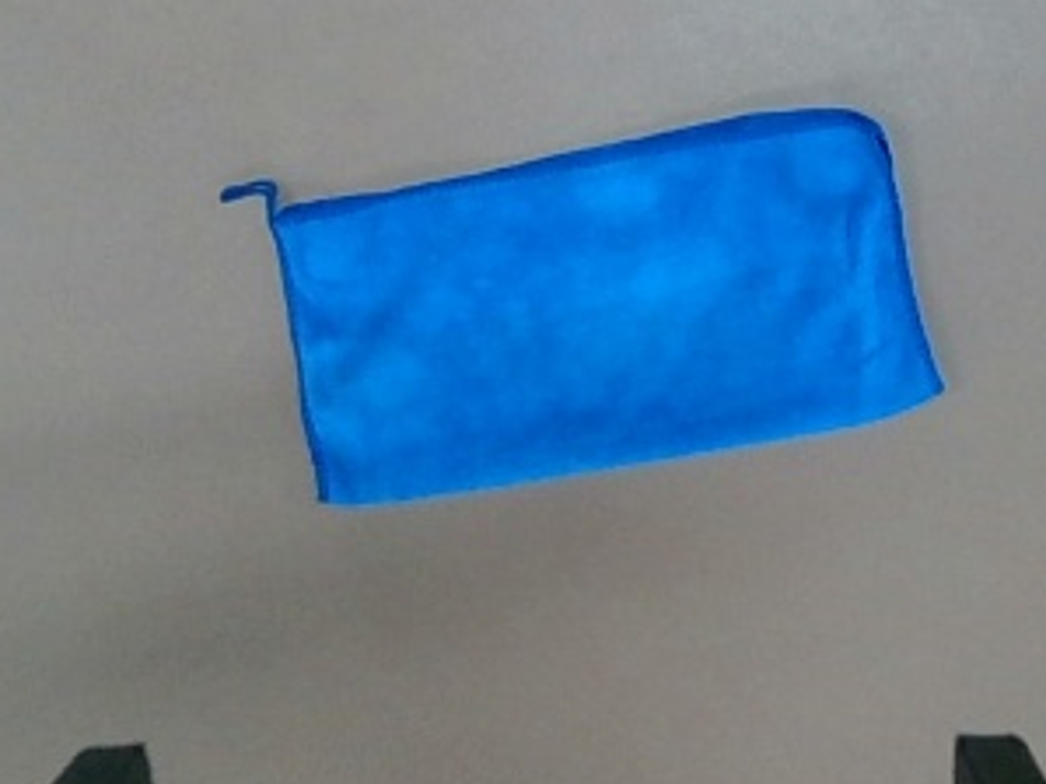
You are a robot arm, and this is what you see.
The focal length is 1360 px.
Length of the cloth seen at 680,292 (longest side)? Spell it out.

eleven inches

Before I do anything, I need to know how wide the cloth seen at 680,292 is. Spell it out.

six inches

